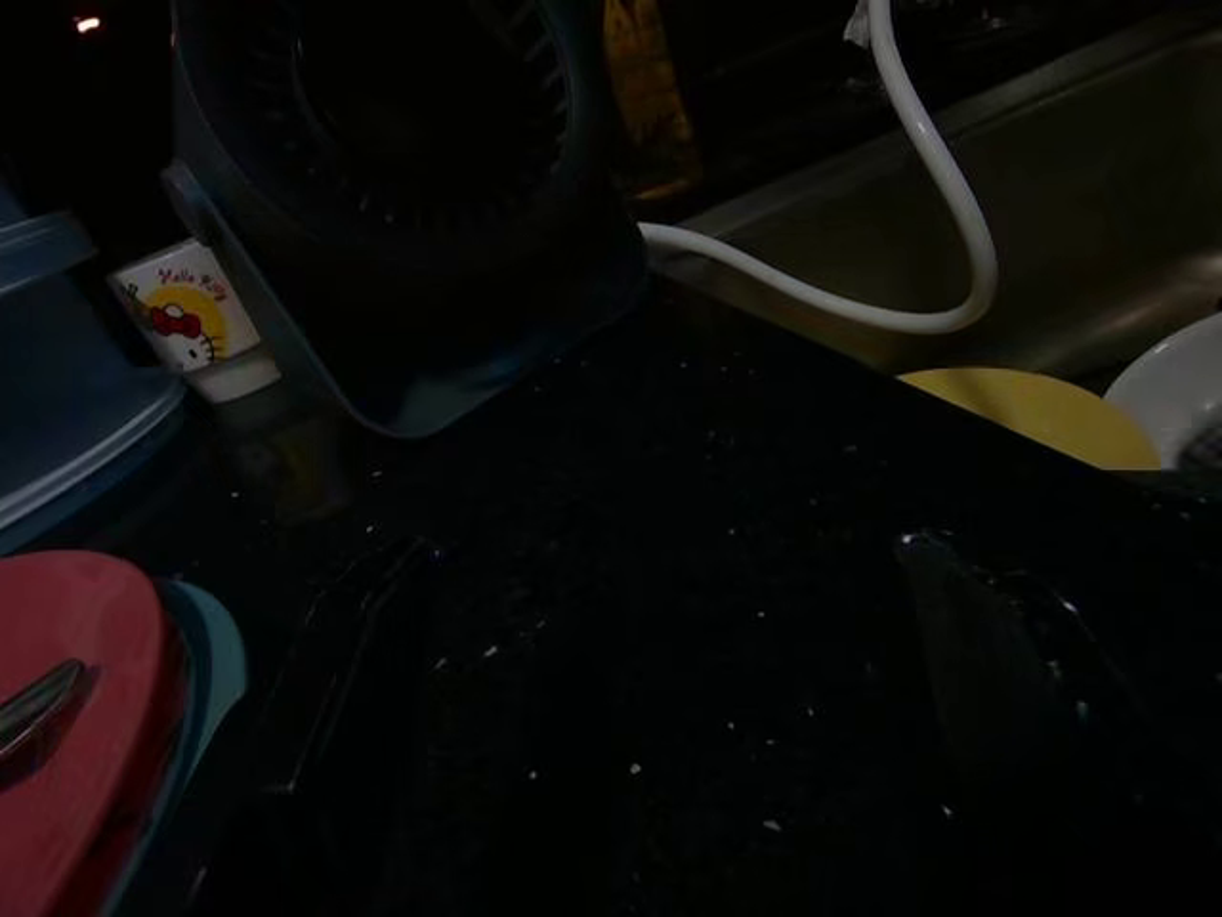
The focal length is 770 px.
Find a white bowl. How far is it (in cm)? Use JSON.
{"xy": [1169, 390], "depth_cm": 46.1}
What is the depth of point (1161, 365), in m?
0.469
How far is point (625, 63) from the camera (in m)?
0.474
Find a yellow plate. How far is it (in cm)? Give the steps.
Location: (1045, 409)
Endpoints: (951, 368), (1158, 457)
Size in pixels = √((1158 − 951)² + (457 − 368)²) = 225 px
Real size ≈ 13.6 cm
Distance = focal length × real size ÷ size in pixels = 770 × 13.6 ÷ 225 = 46.5 cm
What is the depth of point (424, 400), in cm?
29.8
